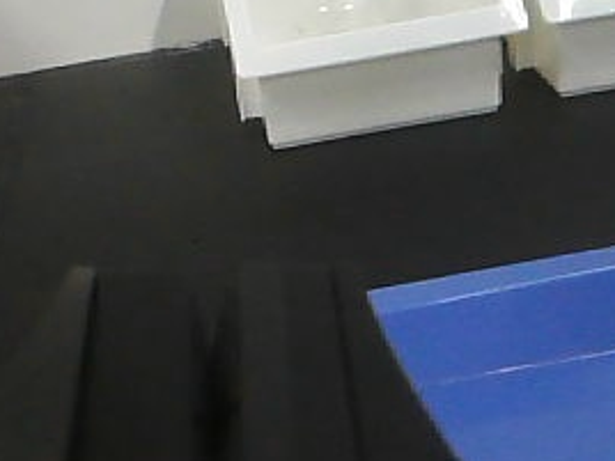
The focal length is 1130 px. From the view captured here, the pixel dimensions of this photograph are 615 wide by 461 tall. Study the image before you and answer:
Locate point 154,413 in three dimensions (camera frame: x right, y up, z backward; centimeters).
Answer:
(-1.2, -1.4, -9.3)

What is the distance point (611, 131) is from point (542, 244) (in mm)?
111

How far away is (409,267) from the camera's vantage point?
51.5 cm

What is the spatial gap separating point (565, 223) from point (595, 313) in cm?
10.4

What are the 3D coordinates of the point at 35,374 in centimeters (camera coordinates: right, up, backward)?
(-2.2, -1.2, -9.5)

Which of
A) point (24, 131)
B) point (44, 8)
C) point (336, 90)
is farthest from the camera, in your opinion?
point (44, 8)

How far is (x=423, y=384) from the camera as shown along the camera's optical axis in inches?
16.89

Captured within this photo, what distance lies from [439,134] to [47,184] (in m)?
0.220

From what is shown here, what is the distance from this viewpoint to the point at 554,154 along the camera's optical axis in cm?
58.5

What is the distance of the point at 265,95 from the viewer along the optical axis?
23.93 inches

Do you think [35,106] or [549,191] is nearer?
[549,191]

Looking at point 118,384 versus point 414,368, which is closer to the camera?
point 118,384

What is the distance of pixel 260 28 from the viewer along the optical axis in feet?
2.006

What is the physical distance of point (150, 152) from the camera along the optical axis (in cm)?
65.3

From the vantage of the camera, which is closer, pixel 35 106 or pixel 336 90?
pixel 336 90

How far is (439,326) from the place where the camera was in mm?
423

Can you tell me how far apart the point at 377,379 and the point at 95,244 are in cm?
48.5

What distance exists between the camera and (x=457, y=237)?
1.745 feet

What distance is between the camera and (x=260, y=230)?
0.559 meters

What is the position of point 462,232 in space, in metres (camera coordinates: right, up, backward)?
(0.071, -0.001, -0.535)

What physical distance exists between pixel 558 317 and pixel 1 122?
42.2 cm

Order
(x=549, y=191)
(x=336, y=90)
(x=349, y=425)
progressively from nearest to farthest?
(x=349, y=425)
(x=549, y=191)
(x=336, y=90)
